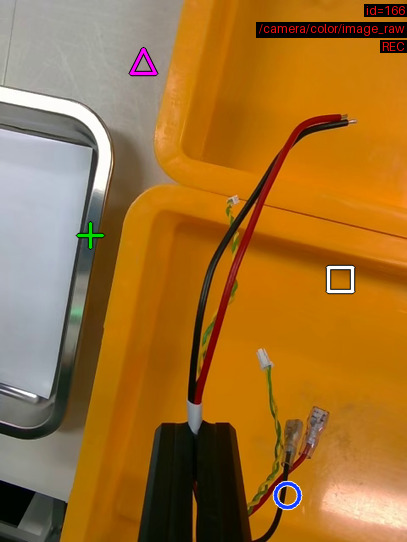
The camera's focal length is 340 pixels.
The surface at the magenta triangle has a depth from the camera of 24.6 centimeters.
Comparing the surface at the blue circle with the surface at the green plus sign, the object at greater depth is the surface at the blue circle.
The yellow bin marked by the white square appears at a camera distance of 24.8 centimeters.
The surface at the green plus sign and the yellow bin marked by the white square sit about 18.4 centimeters from each other.
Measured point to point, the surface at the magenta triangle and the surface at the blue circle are 36.0 centimeters apart.
